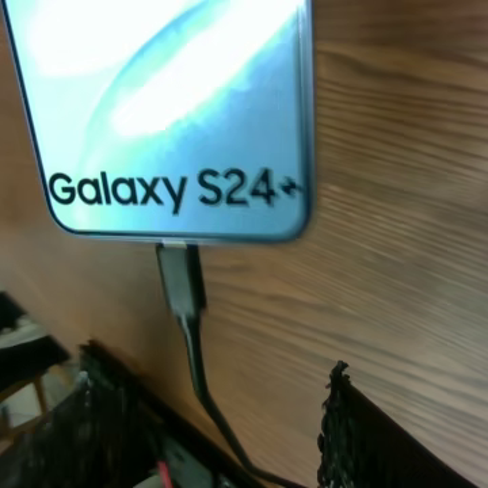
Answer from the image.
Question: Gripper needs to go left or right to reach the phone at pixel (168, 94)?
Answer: left

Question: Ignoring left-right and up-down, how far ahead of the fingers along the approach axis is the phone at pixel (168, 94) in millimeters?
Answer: 27

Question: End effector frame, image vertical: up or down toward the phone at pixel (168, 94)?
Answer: up

